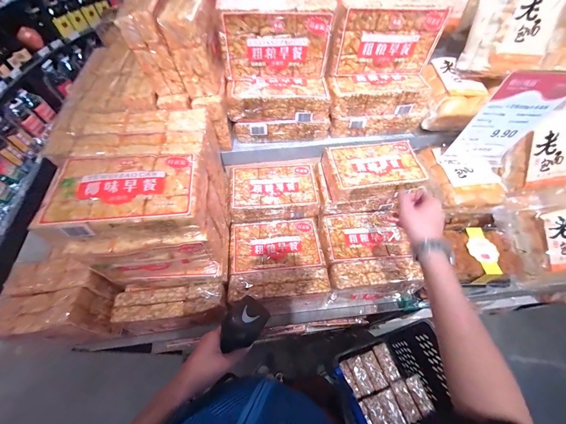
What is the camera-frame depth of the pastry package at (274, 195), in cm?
67.4
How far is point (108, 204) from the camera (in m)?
0.379
